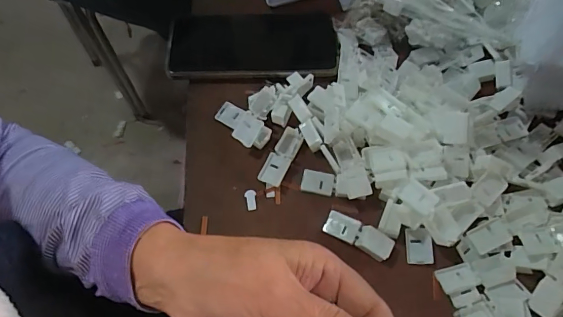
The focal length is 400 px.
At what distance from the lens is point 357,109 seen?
1.123ft

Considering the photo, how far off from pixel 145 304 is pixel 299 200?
145 mm

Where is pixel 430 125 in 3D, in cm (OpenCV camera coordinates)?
(12.1, -2.7, 33.0)

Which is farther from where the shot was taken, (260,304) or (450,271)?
(450,271)

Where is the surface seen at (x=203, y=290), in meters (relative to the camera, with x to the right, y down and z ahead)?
(-0.042, 0.072, 0.221)

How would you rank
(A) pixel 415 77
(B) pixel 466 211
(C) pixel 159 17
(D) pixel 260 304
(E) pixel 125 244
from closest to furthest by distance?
(D) pixel 260 304 < (E) pixel 125 244 < (B) pixel 466 211 < (A) pixel 415 77 < (C) pixel 159 17

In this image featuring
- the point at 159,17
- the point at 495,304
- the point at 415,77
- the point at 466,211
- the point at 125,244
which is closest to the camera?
the point at 125,244

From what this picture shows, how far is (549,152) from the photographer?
0.34 m

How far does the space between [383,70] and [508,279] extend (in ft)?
0.67

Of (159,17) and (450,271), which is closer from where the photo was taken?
(450,271)

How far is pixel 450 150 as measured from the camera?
1.084 feet

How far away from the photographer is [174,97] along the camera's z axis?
4.101 ft

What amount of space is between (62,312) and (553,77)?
1.394ft

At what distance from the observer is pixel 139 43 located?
52.53 inches

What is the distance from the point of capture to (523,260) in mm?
304

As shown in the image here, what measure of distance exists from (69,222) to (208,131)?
14.2 cm

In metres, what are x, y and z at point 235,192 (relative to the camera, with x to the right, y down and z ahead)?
(-0.040, 0.029, 0.346)

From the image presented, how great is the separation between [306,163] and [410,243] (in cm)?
10.8

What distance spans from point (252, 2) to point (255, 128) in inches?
9.33

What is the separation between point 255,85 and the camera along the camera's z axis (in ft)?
1.29

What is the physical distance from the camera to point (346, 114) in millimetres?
338

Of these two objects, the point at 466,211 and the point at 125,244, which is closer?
the point at 125,244

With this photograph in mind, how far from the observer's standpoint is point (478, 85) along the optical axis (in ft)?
1.25
